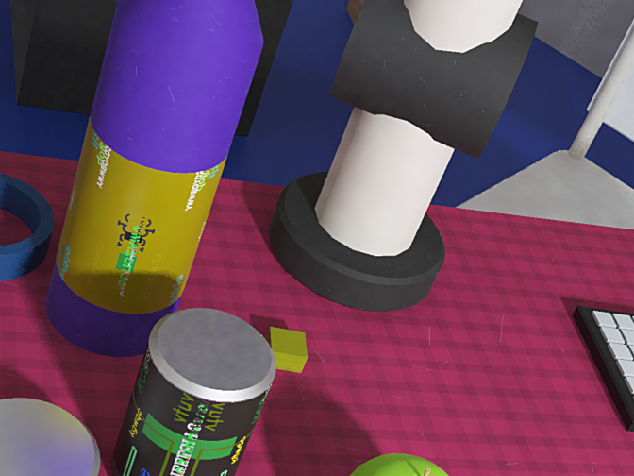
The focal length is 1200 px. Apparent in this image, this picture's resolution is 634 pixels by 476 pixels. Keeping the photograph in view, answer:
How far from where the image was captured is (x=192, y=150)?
70.9 cm

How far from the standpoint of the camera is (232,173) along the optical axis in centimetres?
255.4

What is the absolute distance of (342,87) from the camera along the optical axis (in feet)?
2.778

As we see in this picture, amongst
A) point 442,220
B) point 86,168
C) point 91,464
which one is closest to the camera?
point 91,464

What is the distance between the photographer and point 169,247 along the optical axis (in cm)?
75.4

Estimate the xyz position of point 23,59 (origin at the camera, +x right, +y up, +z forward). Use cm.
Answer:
(-60.6, 36.9, 247.5)

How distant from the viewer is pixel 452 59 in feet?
2.680

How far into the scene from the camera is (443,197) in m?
2.744

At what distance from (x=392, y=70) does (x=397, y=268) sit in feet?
0.556

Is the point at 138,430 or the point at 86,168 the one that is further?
the point at 86,168

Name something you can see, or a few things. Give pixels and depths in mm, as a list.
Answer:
- block (288, 348): 839 mm
- can (194, 397): 646 mm

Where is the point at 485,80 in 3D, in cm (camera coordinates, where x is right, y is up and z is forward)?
(11.5, 10.7, 81.5)

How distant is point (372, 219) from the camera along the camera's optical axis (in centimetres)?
90.6

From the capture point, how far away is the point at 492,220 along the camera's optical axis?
42.86 inches

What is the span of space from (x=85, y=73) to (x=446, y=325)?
1.699 m

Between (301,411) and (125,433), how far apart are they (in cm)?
15.7

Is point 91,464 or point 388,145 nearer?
point 91,464

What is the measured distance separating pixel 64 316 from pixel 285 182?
180.6 centimetres
